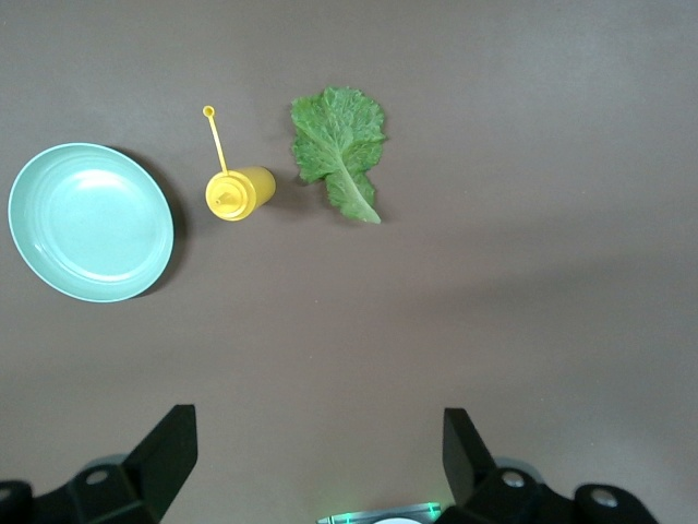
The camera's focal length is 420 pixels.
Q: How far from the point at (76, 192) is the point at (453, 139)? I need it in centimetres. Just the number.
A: 47.7
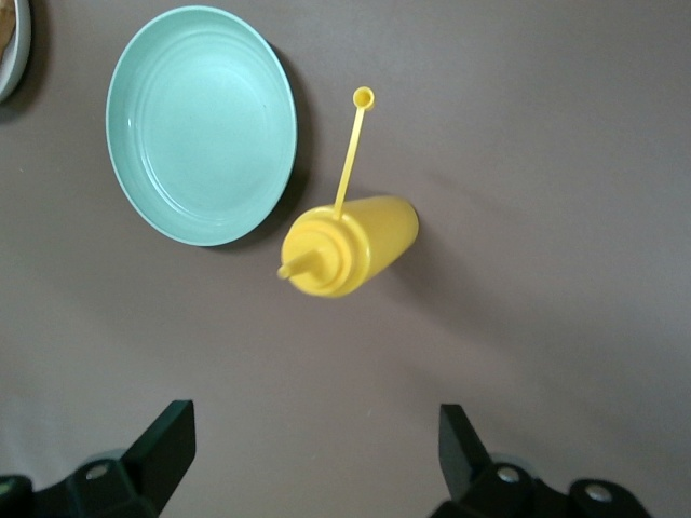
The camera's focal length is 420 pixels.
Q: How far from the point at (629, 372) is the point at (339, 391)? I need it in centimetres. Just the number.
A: 23.4
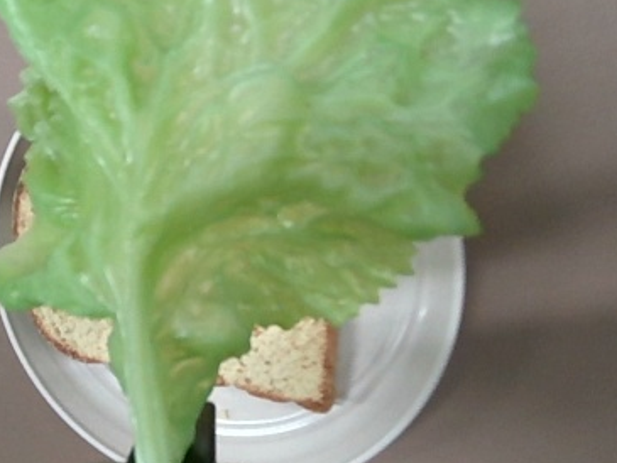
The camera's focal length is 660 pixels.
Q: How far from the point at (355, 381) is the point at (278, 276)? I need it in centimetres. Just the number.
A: 17.1
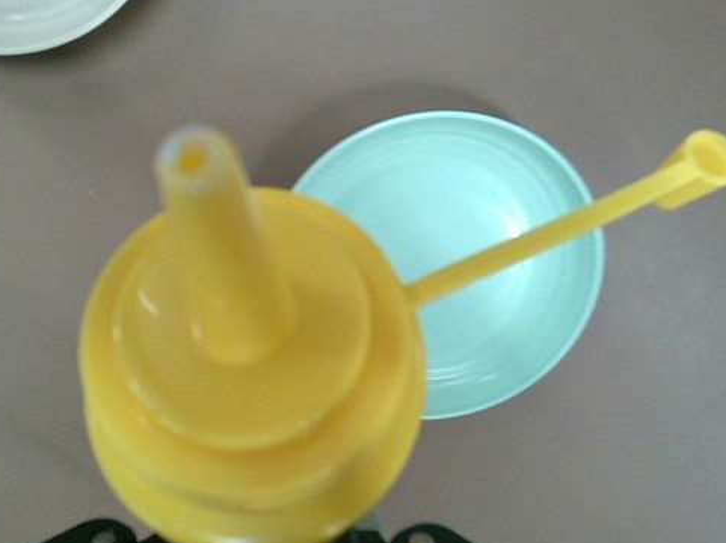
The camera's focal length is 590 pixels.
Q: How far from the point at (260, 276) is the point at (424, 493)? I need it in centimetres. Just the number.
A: 41.8
